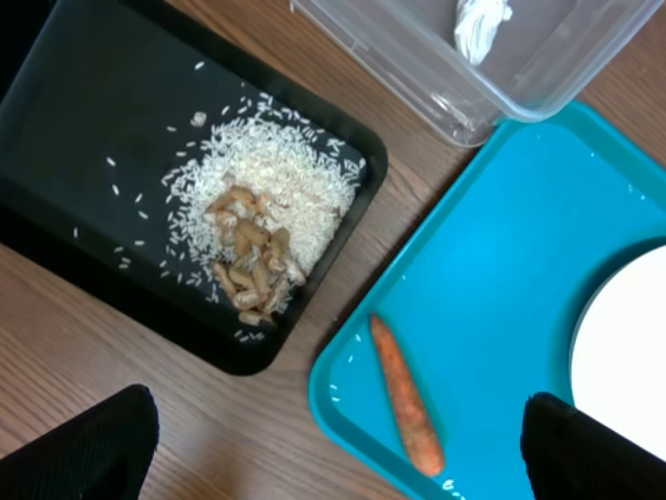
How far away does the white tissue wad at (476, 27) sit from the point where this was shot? 29.9 centimetres, roughly.
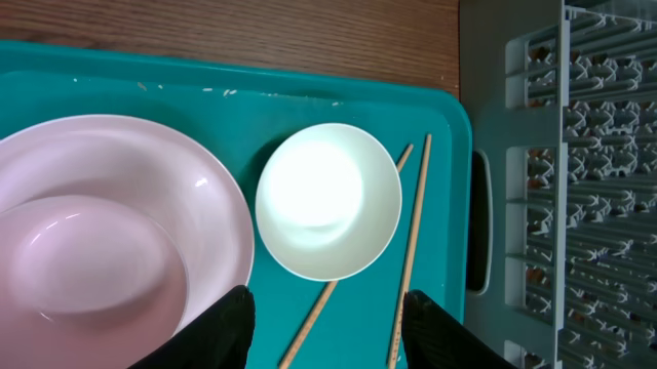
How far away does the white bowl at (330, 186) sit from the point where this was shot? 29.7 centimetres, roughly.
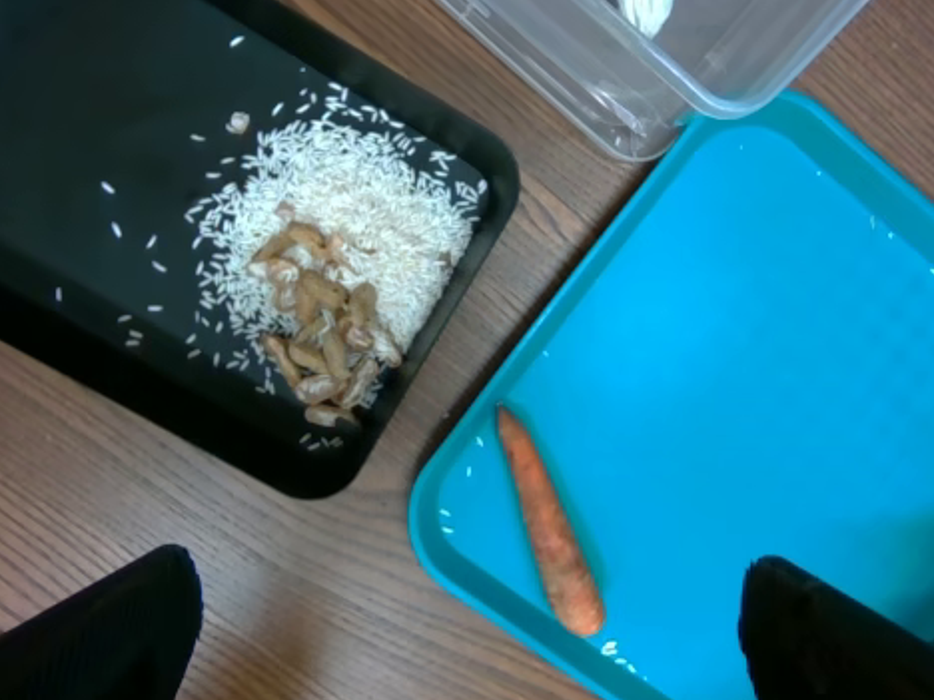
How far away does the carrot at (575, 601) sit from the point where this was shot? 32.3 centimetres, roughly.
